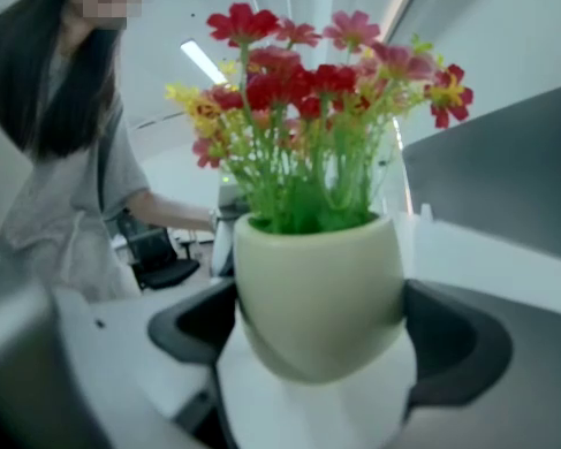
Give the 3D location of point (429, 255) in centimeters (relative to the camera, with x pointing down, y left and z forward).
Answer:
(7.2, -29.3, 27.4)

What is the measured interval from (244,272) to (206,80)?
4.26m

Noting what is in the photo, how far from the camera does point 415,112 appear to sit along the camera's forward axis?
2.027ft

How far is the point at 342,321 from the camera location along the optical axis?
0.07 m

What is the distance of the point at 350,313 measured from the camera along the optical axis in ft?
0.24

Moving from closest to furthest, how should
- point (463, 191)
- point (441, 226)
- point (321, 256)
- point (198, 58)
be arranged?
point (321, 256)
point (463, 191)
point (441, 226)
point (198, 58)

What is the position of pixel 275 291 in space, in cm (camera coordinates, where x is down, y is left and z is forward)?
(3.1, 0.3, 7.9)

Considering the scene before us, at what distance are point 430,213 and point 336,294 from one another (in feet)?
1.77

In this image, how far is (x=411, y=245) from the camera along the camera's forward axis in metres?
0.34

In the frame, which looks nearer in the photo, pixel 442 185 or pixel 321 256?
pixel 321 256

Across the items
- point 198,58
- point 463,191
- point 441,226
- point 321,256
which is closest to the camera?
point 321,256

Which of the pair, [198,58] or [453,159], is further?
[198,58]

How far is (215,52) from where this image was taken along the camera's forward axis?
212.0 centimetres

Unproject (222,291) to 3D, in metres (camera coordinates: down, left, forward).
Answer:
(0.039, 0.034, 0.100)

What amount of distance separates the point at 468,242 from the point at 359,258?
0.39 metres

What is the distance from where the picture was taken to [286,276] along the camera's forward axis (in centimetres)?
7.5

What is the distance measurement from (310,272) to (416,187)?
0.57m

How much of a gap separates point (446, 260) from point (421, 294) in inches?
10.91

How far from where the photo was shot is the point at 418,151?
37.1 centimetres

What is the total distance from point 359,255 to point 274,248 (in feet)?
0.12

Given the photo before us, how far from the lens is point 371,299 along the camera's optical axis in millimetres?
74

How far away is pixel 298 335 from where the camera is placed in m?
0.08
